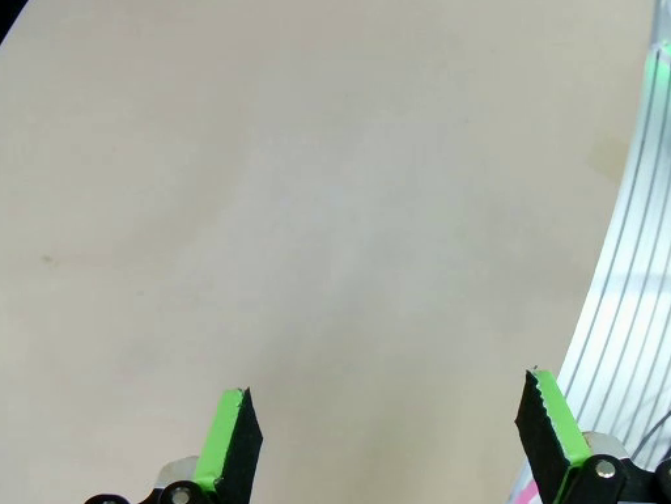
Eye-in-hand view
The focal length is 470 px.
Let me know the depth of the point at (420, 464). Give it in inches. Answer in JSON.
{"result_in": 14.0}
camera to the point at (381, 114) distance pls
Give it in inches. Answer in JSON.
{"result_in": 14.9}
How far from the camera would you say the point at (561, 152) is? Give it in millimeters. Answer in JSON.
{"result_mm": 385}
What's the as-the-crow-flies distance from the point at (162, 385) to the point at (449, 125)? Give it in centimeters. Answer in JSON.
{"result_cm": 31.5}
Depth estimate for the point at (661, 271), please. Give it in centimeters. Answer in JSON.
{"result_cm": 53.0}
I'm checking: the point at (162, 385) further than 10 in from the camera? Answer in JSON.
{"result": true}
